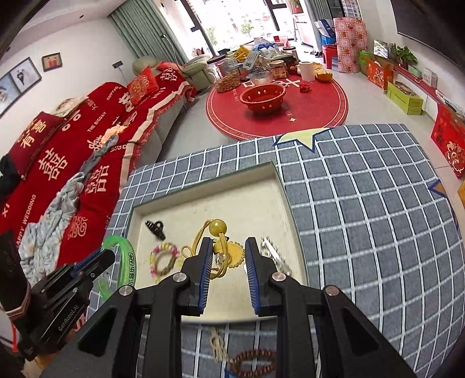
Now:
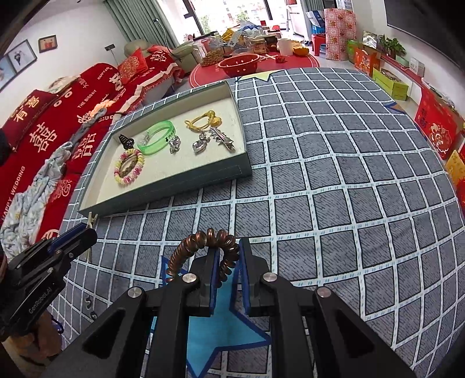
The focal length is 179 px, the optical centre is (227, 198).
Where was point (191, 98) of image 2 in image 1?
[229, 178]
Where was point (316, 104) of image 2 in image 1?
[370, 200]
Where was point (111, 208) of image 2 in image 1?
hidden
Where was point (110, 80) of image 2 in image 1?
[120, 101]
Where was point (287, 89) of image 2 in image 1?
[339, 170]
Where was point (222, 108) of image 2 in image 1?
[268, 199]
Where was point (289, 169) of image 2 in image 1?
hidden
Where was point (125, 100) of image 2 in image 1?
[138, 126]
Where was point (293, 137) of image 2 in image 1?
[348, 258]
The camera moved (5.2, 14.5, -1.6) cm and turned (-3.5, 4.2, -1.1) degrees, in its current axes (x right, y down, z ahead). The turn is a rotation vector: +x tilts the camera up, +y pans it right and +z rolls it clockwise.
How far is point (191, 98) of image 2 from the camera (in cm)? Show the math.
Match in image 1: (229, 178)
Lens distortion: too large to triangulate
Depth by eye: about 30.2 cm
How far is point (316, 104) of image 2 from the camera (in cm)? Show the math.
Match in image 1: (370, 200)
Lens distortion: too large to triangulate
Depth by eye: about 23.3 cm
